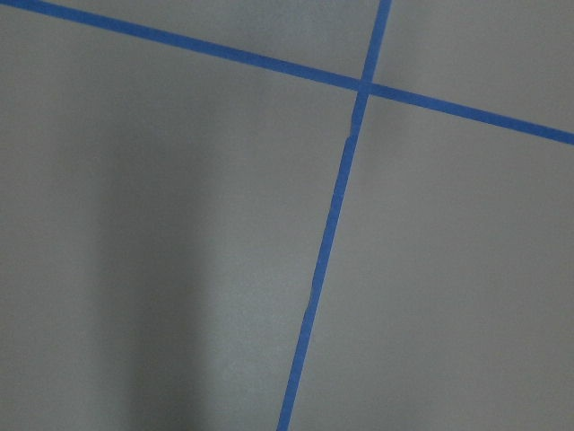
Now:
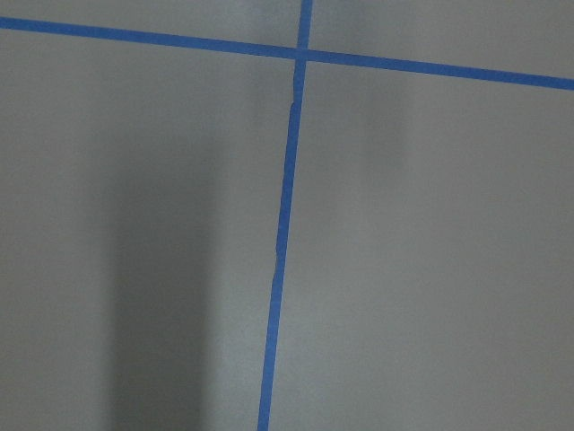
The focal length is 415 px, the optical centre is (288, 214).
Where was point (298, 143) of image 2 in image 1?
[348, 179]
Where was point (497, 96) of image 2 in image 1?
[553, 155]
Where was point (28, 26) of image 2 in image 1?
[75, 18]
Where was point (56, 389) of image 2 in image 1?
[73, 400]
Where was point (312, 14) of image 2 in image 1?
[381, 46]
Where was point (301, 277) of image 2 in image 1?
[334, 313]
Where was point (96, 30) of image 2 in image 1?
[150, 33]
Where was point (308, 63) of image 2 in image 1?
[370, 97]
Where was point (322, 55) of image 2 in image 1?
[385, 90]
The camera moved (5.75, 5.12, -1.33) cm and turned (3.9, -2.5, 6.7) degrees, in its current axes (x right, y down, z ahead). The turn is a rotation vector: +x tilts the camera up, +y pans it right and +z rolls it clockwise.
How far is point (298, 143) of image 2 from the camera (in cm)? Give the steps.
Match in image 1: (348, 179)
Lens distortion: small
Without the rotation = (348, 179) rotated by (-3.9, 2.5, -6.7) degrees = (363, 199)
Shift in x = 363 - 298 = 65 px
Pixels from centre = 363 - 288 = 75 px
Depth = (focal length · move right - pixels from centre · move ahead) / shift = (415 · 5.75 - 75 · (-1.33)) / 65 = (2386.25 - (-99.75)) / 65 = 2486 / 65 = 38.2 cm
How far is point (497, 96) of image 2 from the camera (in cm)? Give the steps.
Match in image 1: (553, 155)
Lens distortion: small
Without the rotation = (553, 155) rotated by (-3.9, 2.5, -6.7) degrees = (569, 150)
Shift in x = 569 - 497 = 72 px
Pixels from centre = 569 - 288 = 281 px
Depth = (focal length · move right - pixels from centre · move ahead) / shift = (415 · 5.75 - 281 · (-1.33)) / 72 = (2386.25 - (-373.73)) / 72 = 2759.98 / 72 = 38.3 cm
